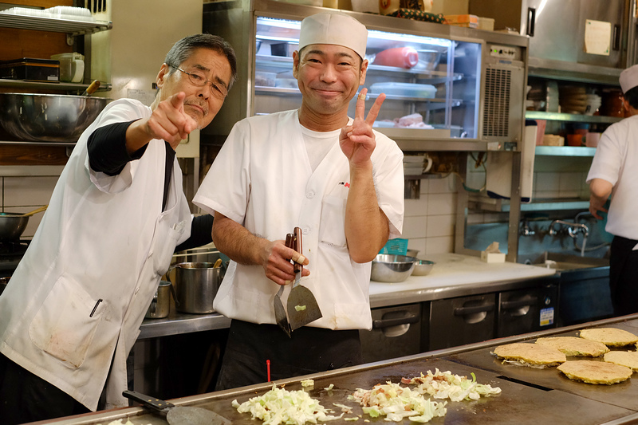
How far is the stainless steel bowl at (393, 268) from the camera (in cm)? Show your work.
Endpoints: (371, 267), (413, 270)
Physical size ~ 22.9 cm
Apparent size = sqrt((413 - 371)**2 + (270 - 267)**2) = 42 px
Focal length ~ 630 px
Distance = focal length * physical size / apparent size = 630 * 22.9 / 42 = 343.5 cm
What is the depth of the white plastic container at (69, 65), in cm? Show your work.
Endpoints: (50, 57), (84, 57)
Physical size ~ 15.7 cm
Apparent size = 84 - 50 = 34 px
Distance = focal length * physical size / apparent size = 630 * 15.7 / 34 = 290.9 cm
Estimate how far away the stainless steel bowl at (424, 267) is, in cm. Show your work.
Endpoints: (411, 274), (434, 262)
Physical size ~ 15.0 cm
Apparent size = sqrt((434 - 411)**2 + (274 - 262)**2) = 26 px
Distance = focal length * physical size / apparent size = 630 * 15.0 / 26 = 363.5 cm
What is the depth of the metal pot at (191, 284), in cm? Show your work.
Endpoints: (167, 273), (222, 273)
Physical size ~ 23.9 cm
Apparent size = 222 - 167 = 55 px
Distance = focal length * physical size / apparent size = 630 * 23.9 / 55 = 273.8 cm
